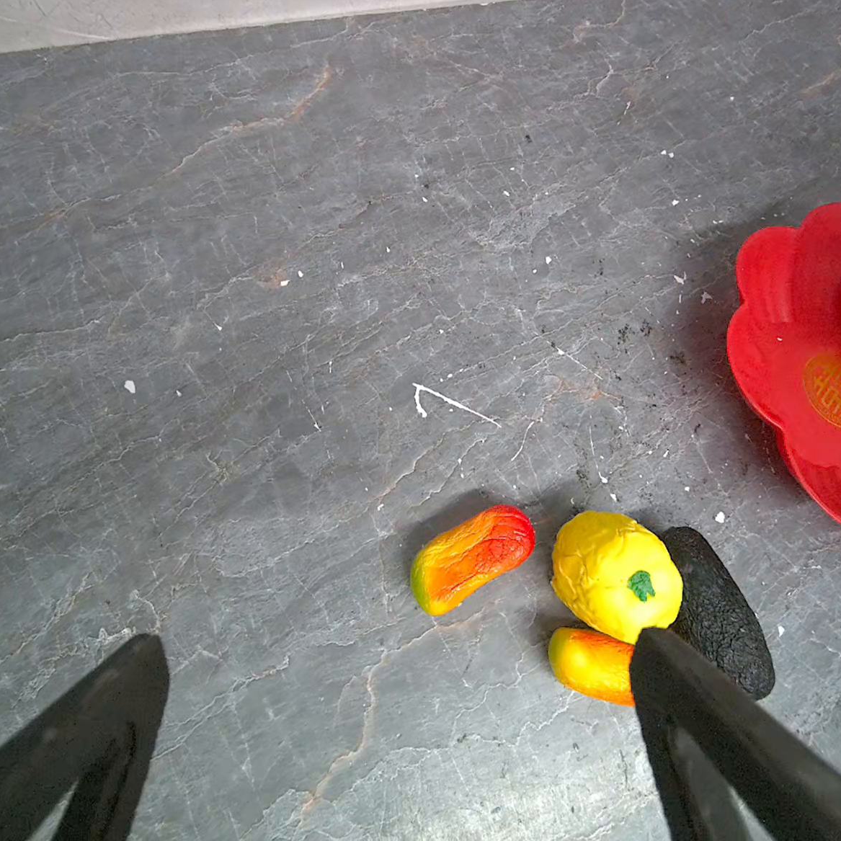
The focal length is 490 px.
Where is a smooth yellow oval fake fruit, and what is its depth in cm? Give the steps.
Pixel: (615, 581)
Opposite edges: (585, 622), (647, 530)
Size in pixels = √((647 - 585)² + (622 - 530)²) = 111 px
True size ≈ 6.0 cm
Distance = focal length × true size / size in pixels = 490 × 6.0 / 111 = 26.5 cm
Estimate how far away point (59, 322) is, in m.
0.353
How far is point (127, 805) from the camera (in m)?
0.086
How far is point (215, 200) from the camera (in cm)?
39.8
